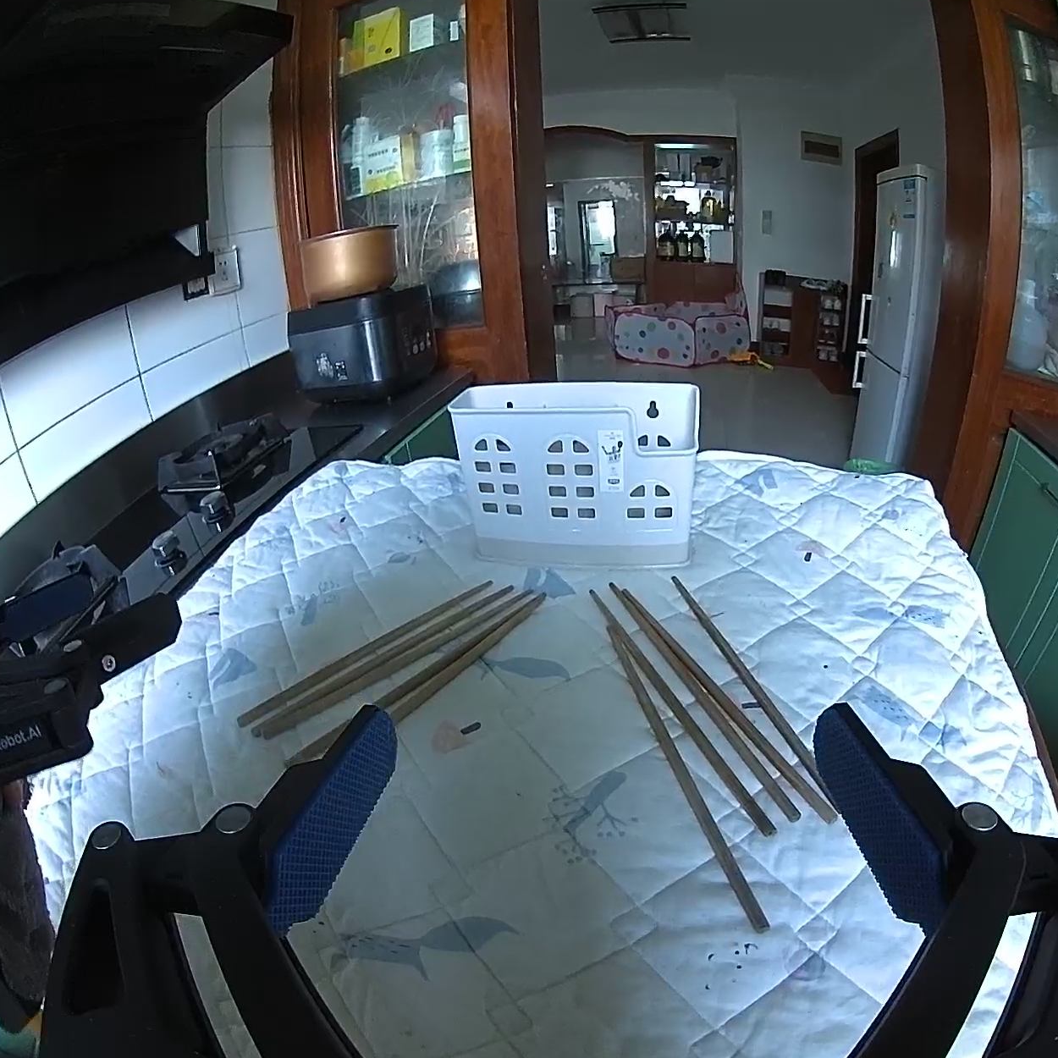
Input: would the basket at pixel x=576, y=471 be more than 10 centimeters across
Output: Yes.
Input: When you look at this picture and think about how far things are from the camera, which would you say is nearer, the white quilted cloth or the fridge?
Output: The white quilted cloth.
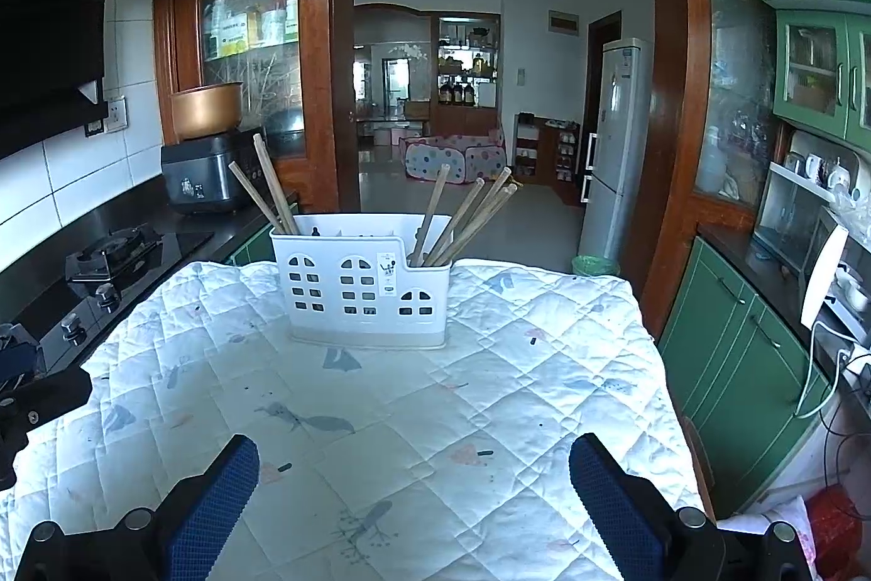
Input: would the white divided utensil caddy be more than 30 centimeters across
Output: No.
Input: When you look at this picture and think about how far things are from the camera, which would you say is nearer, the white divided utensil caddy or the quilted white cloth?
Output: The quilted white cloth.
